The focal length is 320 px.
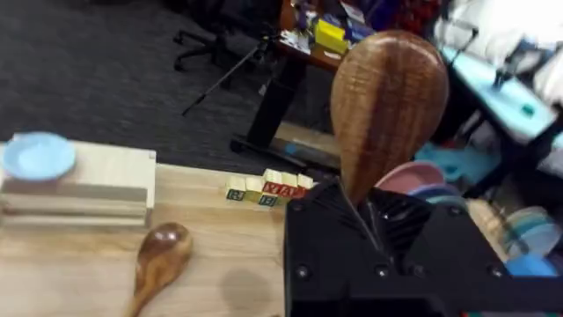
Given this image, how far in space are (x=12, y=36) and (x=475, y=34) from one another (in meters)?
2.814

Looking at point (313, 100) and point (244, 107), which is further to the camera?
point (313, 100)

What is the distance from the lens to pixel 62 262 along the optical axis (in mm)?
406

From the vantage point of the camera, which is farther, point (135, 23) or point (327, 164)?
point (135, 23)

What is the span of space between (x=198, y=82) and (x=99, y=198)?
2.029 m

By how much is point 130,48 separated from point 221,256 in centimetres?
227.2

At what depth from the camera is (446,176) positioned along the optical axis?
77.68 inches

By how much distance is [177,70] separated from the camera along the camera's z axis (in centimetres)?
233.7

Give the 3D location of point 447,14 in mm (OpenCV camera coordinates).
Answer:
(1087, -950, 2070)

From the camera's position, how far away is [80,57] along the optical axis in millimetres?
2026

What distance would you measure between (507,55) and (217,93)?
1.929 meters

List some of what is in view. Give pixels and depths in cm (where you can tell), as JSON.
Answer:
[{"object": "dark wooden spoon", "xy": [388, 105]}, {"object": "pale blue disc", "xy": [40, 158], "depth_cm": 41.6}]

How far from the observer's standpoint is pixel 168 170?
571 mm

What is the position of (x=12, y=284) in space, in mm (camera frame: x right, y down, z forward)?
(-309, 143, 372)

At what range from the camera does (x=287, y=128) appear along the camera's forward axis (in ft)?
7.029

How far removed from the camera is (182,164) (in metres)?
1.751

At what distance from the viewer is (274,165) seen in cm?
201.9

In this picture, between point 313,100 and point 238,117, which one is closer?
point 238,117
